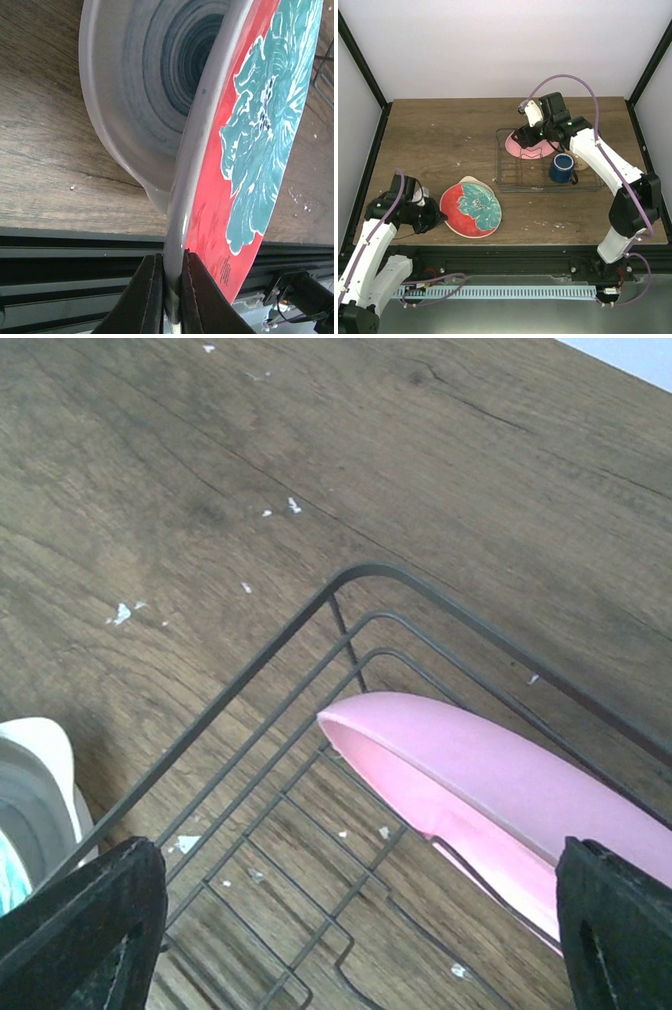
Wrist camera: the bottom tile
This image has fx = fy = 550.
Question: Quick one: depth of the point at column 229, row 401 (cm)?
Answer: approx. 43.2 cm

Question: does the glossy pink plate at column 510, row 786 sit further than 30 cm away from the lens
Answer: no

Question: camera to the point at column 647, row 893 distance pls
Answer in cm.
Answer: approx. 6.9 cm

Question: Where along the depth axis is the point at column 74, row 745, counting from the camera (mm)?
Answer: approx. 345 mm

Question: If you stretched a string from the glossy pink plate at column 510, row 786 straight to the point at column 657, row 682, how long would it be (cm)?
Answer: approx. 24.9 cm

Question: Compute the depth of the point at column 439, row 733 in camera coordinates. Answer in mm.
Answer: approx. 129 mm

